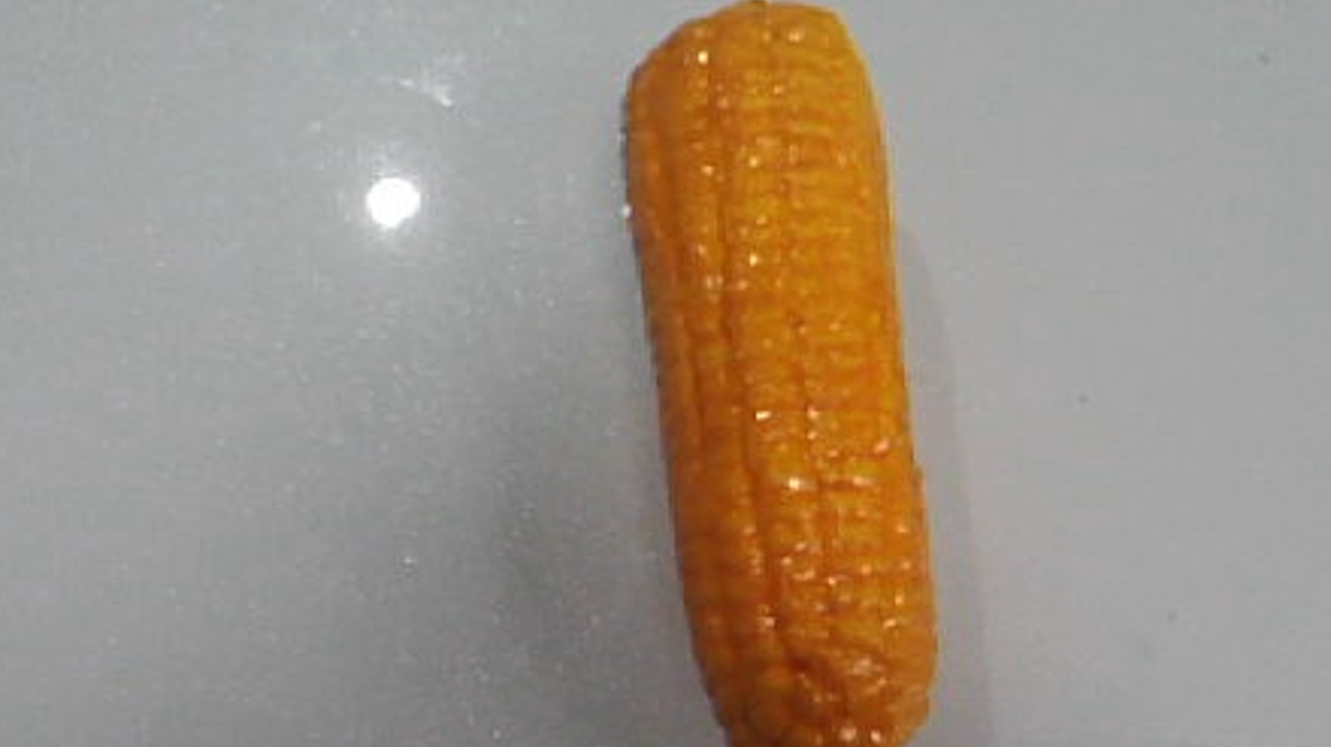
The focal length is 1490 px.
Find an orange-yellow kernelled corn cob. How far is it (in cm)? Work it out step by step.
Pixel: (791, 403)
Edges: (662, 434), (909, 406)
Span in the image = √((909 - 662)² + (434 - 406)²) = 249 px
True span ≈ 3.7 cm
Distance = focal length × true span / span in the image = 1490 × 3.7 / 249 = 22.1 cm
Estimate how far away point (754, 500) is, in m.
0.215
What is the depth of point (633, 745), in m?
0.247
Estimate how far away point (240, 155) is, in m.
0.292
